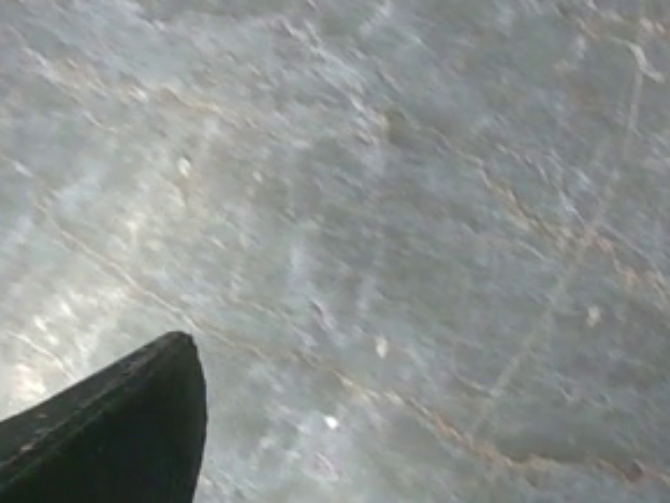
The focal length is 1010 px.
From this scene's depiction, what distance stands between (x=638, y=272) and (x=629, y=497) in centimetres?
6.0

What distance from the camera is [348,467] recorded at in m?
0.27

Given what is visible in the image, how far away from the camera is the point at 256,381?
278 millimetres

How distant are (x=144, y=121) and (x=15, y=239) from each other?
0.156ft

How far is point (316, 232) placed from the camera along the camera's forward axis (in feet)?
0.91

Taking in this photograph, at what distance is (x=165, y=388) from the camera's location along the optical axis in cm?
13.6

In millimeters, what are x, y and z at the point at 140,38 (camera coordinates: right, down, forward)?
(-52, -59, 290)

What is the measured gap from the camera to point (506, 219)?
0.27 m

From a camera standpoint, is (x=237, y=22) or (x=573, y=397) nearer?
(x=573, y=397)

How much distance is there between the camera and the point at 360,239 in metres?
0.28

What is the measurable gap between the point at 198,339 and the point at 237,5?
0.305 ft

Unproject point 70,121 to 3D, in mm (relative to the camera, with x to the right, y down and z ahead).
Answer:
(-71, -36, 292)

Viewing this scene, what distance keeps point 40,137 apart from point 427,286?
0.12m

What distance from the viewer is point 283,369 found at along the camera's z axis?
277mm

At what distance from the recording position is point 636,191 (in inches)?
10.42

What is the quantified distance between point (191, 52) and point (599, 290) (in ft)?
0.43

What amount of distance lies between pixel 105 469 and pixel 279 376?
162 millimetres

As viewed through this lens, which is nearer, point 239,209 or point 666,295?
point 666,295

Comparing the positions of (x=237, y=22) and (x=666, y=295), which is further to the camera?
(x=237, y=22)

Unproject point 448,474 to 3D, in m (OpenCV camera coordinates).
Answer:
(0.031, 0.059, 0.268)

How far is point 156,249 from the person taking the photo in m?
0.28
